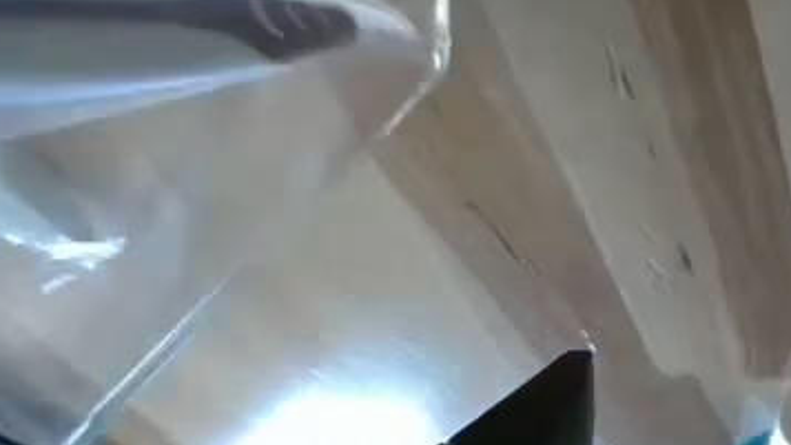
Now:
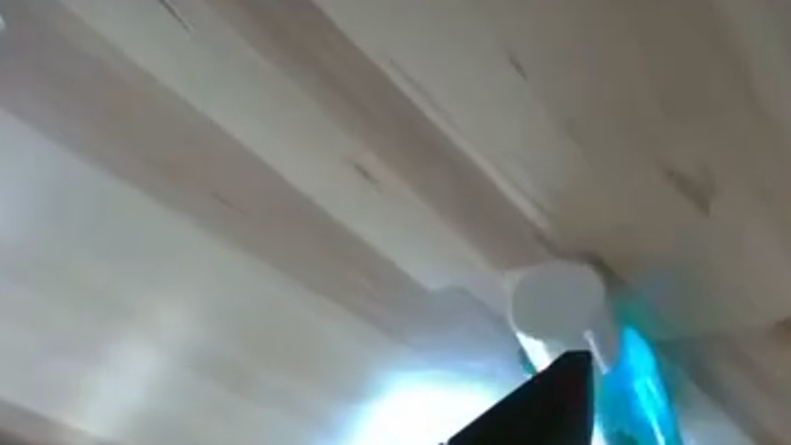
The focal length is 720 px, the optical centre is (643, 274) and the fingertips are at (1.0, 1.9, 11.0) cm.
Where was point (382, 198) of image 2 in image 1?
[684, 286]
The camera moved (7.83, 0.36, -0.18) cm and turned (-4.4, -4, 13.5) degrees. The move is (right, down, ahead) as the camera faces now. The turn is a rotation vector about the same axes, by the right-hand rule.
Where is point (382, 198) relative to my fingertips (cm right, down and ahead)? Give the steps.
Same point in image 1: (684, 286)
Lens distortion: small
With the camera's turn undone = (684, 286) rotated by (4.4, 4, -13.5) degrees = (730, 215)
Shift in x = 730 − 382 = 348 px
Pixels from centre = 730 − 643 = 87 px
Depth = (focal length × move right − pixels from centre × move ahead) ÷ shift = (720 × 7.83 − 87 × (-0.18)) ÷ 348 = (5637.6 − (-15.66)) ÷ 348 = 5653.26 ÷ 348 = 16.2 cm
Right of the camera = (x − centre x) × depth ÷ focal length = (382 − 643) × 16.2 ÷ 720 = -5.9 cm
Down from the camera = (y − centre y) × depth ÷ focal length = (198 − 274) × 16.2 ÷ 720 = -1.7 cm
Offset = (right, down, depth) − fingertips = (-5.9, -1.7, 16.2) − (1.0, 1.9, 11.0) = (-6.9, -3.6, 5.2) cm
Would closing now pinch that exact spot? no
